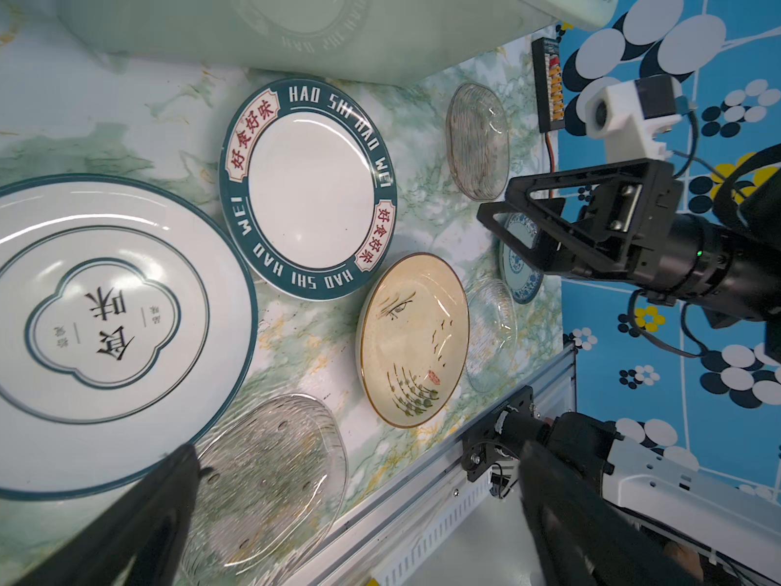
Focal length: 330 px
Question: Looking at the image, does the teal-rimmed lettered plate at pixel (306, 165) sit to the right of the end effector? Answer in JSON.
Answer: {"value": false}

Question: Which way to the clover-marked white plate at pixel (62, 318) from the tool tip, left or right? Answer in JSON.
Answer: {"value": "left"}

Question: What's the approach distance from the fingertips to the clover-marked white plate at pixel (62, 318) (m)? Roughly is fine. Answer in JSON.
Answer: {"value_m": 0.10}

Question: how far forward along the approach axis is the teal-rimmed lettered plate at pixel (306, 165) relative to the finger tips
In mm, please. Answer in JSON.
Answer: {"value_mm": 243}

